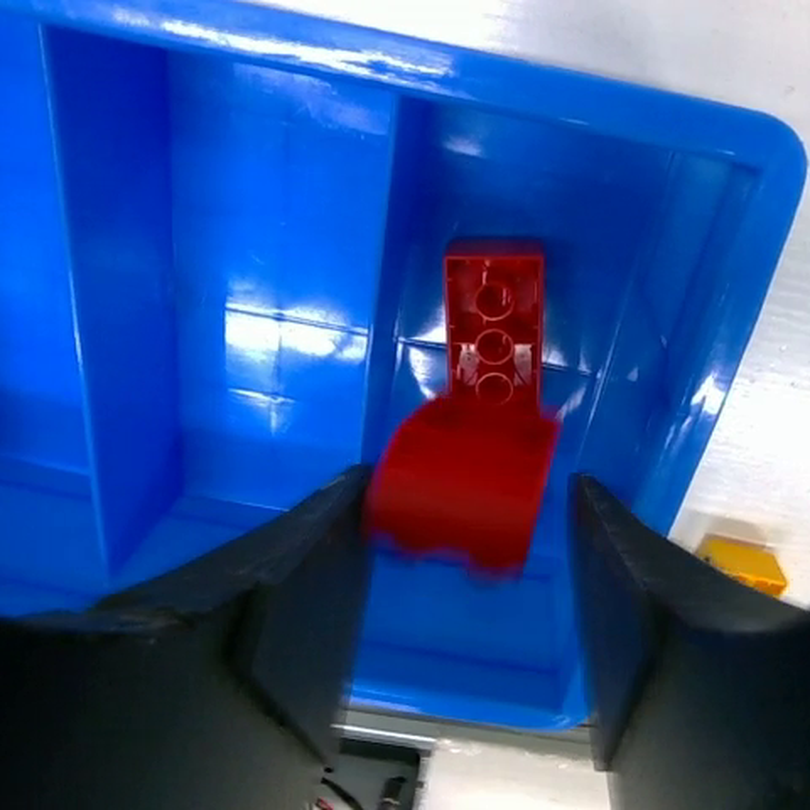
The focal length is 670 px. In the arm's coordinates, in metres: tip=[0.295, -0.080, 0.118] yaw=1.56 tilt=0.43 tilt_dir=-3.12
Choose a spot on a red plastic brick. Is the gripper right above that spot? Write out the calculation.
Red plastic brick: pixel (459, 468)
Going straight down, the gripper lands at: (469, 485)
Error right in the image: about -0.001 m
Error up in the image: about 0.008 m
Image right, in the arm's axes = (cos(yaw), sin(yaw)) = (cos(1.56), sin(1.56)) = (0.011, 1.000)
Image up, in the arm's axes = (-sin(yaw), cos(yaw)) = (-1.000, 0.011)
Move = error right * image right + error up * image up = -0.001 * (0.011, 1.000) + 0.008 * (-1.000, 0.011) = (-0.008, -0.001) m
New position = tip + move = (0.295, -0.080) + (-0.008, -0.001) = (0.287, -0.081) m
Length of the move = sqrt((-0.008)^2 + (-0.001)^2) = 0.008 m
Lined up (within 0.02 m)? 0.008 < 0.02, so yes
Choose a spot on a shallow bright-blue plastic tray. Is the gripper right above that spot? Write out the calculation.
Shallow bright-blue plastic tray: pixel (598, 103)
Going straight down, the gripper lands at: (469, 485)
Error right in the image: about 0.026 m
Error up in the image: about 0.077 m
Image right, in the arm's axes = (cos(yaw), sin(yaw)) = (cos(1.56), sin(1.56)) = (0.011, 1.000)
Image up, in the arm's axes = (-sin(yaw), cos(yaw)) = (-1.000, 0.011)
Move = error right * image right + error up * image up = 0.026 * (0.011, 1.000) + 0.077 * (-1.000, 0.011) = (-0.077, 0.027) m
New position = tip + move = (0.295, -0.080) + (-0.077, 0.027) = (0.218, -0.053) m
Length of the move = sqrt((-0.077)^2 + 0.027^2) = 0.082 m
Lined up (within 0.02 m)? 0.082 >= 0.02, so no
